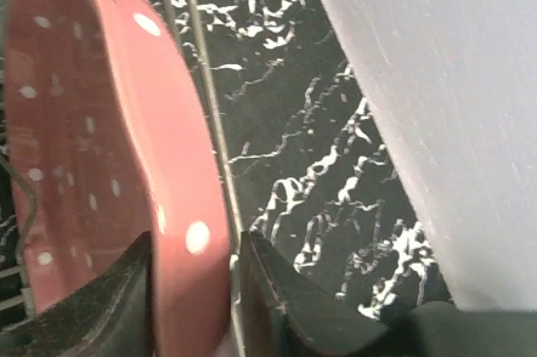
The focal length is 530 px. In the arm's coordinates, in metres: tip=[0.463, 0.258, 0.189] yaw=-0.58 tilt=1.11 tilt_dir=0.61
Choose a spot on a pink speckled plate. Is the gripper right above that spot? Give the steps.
Pink speckled plate: pixel (100, 193)
Going straight down, the gripper lands at: (3, 233)
Error right in the picture ≈ 0.015 m
Error up in the picture ≈ 0.017 m
Picture right, in the arm's axes = (cos(yaw), sin(yaw)) = (cos(-0.58), sin(-0.58)) = (0.836, -0.548)
Picture up, in the arm's axes = (-sin(yaw), cos(yaw)) = (0.548, 0.836)
Move = error right * picture right + error up * picture up = 0.015 * (0.836, -0.548) + 0.017 * (0.548, 0.836) = (0.022, 0.006) m
Goal = tip + move = (0.463, 0.258) + (0.022, 0.006) = (0.485, 0.264) m
Distance to move = sqrt(0.022^2 + 0.006^2) = 0.023 m
Lined up (within 0.02 m)? 0.023 >= 0.02, so no
